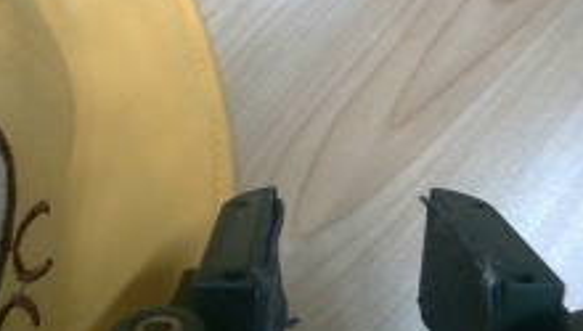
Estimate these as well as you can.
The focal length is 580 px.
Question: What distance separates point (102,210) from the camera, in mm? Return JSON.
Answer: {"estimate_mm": 129}

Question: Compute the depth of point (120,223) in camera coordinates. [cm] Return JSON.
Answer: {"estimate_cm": 13.0}

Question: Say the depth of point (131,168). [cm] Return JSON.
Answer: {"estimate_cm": 13.5}

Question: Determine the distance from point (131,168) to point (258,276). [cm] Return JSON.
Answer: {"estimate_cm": 6.8}

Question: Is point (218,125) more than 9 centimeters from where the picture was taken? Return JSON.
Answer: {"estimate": true}

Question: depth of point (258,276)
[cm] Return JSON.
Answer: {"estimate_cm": 7.7}

